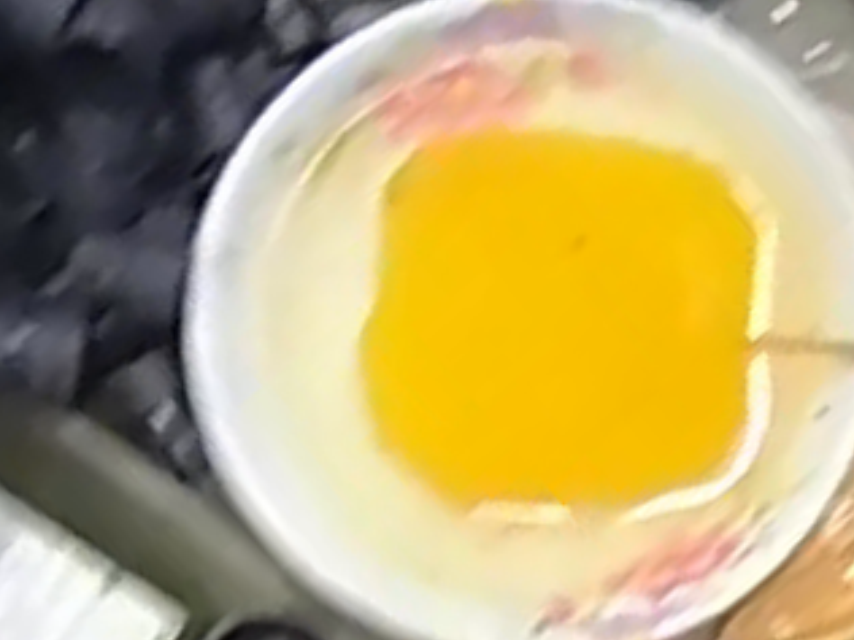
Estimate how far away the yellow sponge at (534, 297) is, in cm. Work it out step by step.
Endpoints: (358, 342), (755, 342)
Actual size: about 8.0 cm
Size in pixels = 755 - 358 = 397 px
Focal length: about 1970 px
Depth = focal length * actual size / size in pixels = 1970 * 8.0 / 397 = 39.7 cm
